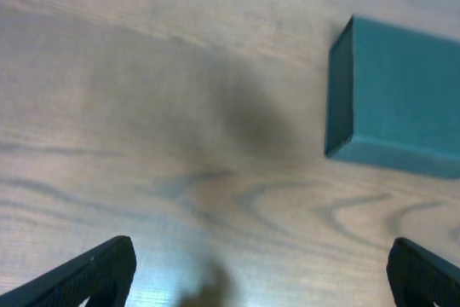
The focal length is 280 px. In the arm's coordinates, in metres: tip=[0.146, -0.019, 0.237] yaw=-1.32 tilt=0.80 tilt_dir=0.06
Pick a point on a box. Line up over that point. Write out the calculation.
Box: at (411, 116)
Spot straight below the gripper: (217, 247)
Offset right in the picture ~ 0.221 m
Offset up in the picture ~ 0.152 m
Picture right, in the arm's axes = (cos(yaw), sin(yaw)) = (cos(-1.32), sin(-1.32)) = (0.248, -0.969)
Picture up, in the arm's axes = (-sin(yaw), cos(yaw)) = (0.969, 0.248)
Move = offset right * picture right + offset up * picture up = 0.221 * (0.248, -0.969) + 0.152 * (0.969, 0.248) = (0.202, -0.176) m
Goal = tip + move = (0.146, -0.019) + (0.202, -0.176) = (0.348, -0.195) m
Distance to move = sqrt(0.202**2 + (-0.176)**2) = 0.268 m
Lined up already (within 0.02 m)? 0.268 >= 0.02, so no
